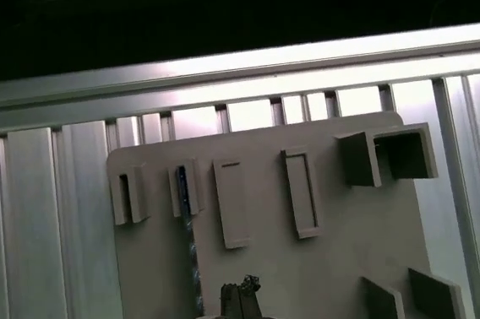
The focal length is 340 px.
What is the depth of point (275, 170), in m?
0.228
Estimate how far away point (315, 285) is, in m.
0.223
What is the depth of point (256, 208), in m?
0.226
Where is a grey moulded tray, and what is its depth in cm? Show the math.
Location: (304, 207)
Edges: (120, 268), (422, 228)
Span in pixels = sqrt((422 - 120)^2 + (268 - 228)^2) = 305 px
Real span: about 20.7 cm
Distance = focal length * real span / span in pixels = 340 * 20.7 / 305 = 23.1 cm
